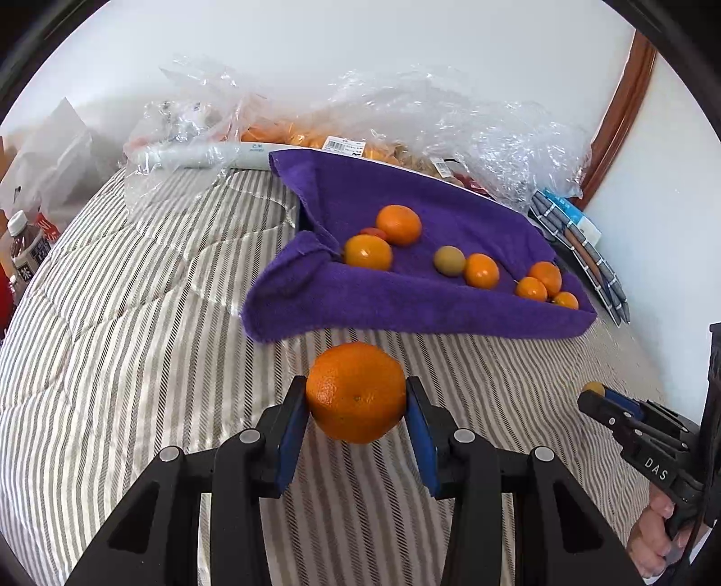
**What's farther from the viewpoint: the purple towel at (406,306) or the large orange at (356,392)? Answer in a sentence.**
The purple towel is further away.

**What's the 3D distance the purple towel at (406,306) to the large orange at (356,392)? No need to be exact. Tell me briefly.**
Looks like 84 millimeters.

**Is the surface at (556,153) farther from the camera than the surface at (382,475)? Answer yes or no.**
Yes.

**The striped bed at (134,315): less than 200 millimeters from camera? Answer yes or no.**
Yes.

**From where this photo was taken, how far away is the surface at (555,320)? No need to be exact. Answer in a sentence.**
It's about 211 millimeters away.

**Need the closer of the surface at (208,453) and the surface at (342,267) to the camera. Answer in a sentence.**
The surface at (208,453) is the nearer one.

**If you measured straight from the surface at (555,320) to the striped bed at (134,315) with a ruler, what would you get? No need to be exact. Tell me briefly.**
Best guess: 335 millimeters.

**Quick one: depth of the surface at (327,126)? No need to be exact. Tell me briefly.**
About 345 millimeters from the camera.

